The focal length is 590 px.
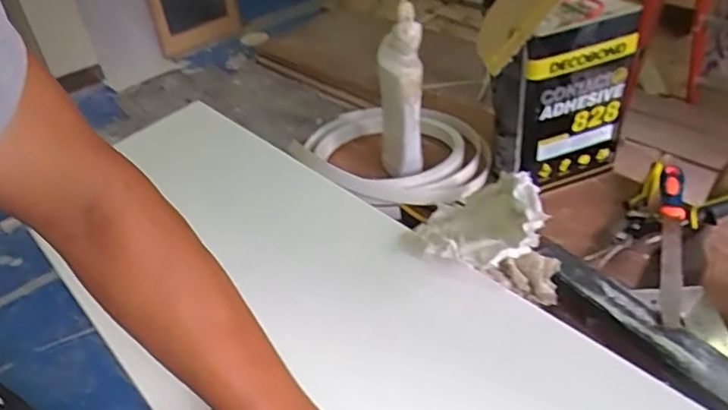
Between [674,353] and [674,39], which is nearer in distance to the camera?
[674,353]

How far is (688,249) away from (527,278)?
0.23 m

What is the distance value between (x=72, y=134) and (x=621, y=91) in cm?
64.0

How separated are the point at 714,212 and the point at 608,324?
0.753 feet

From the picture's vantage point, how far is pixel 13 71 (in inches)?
12.33

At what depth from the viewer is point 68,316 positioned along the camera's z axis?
172.7 centimetres

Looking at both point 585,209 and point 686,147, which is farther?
point 686,147

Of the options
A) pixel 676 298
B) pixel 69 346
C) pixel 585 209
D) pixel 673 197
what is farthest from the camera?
pixel 69 346

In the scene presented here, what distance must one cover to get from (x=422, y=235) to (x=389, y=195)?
11.2cm

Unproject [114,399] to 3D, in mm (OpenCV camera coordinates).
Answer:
(-665, 518, 1573)

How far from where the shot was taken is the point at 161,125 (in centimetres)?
106.2

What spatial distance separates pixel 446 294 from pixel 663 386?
0.25m

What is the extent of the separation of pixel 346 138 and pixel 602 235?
45.2cm

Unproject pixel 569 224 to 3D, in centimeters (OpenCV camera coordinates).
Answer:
(27.3, 2.6, 78.5)

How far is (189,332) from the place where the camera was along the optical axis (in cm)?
41.1

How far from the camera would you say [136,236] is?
0.41 m

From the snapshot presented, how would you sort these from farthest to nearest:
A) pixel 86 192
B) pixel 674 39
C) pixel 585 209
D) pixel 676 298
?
pixel 674 39
pixel 585 209
pixel 676 298
pixel 86 192

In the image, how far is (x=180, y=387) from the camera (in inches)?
23.62

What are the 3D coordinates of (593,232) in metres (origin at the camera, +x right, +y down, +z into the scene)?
(0.296, 0.036, 0.762)

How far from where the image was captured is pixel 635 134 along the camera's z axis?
226.1 cm

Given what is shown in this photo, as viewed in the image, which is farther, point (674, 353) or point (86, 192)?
point (674, 353)

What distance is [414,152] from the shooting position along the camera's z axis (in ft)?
2.84

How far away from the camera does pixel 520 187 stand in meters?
0.69
